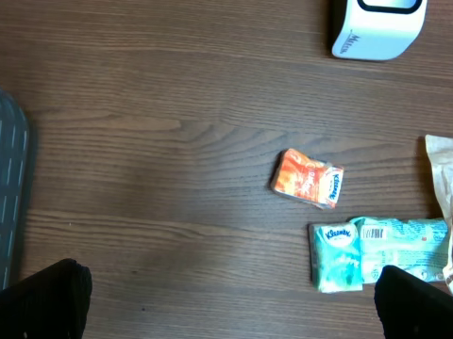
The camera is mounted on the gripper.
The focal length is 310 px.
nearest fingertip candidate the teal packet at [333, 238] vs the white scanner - the teal packet
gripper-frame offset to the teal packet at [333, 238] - right: 0.116 m; down: 0.149 m; forward: 0.206 m
